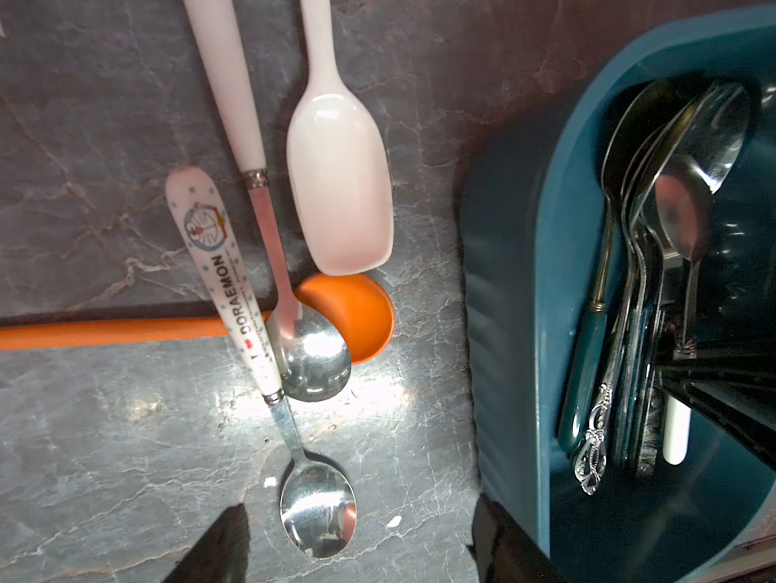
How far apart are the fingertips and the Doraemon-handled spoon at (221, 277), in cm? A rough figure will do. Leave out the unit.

8

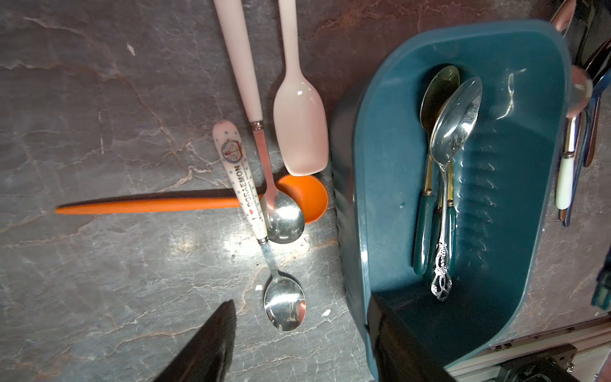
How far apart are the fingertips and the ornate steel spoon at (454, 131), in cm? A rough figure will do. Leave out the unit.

18

